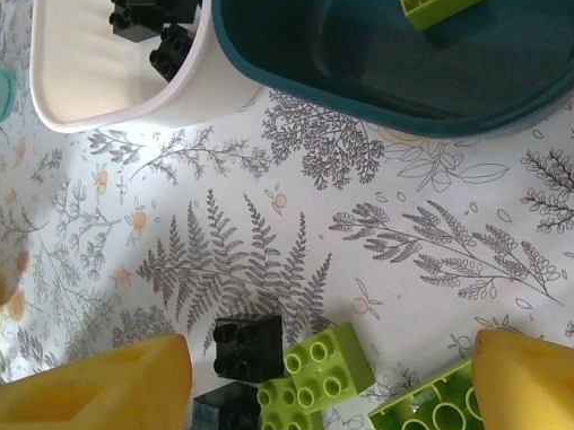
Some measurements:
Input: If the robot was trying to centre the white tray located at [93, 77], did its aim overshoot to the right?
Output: yes
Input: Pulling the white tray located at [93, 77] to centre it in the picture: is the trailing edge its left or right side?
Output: left
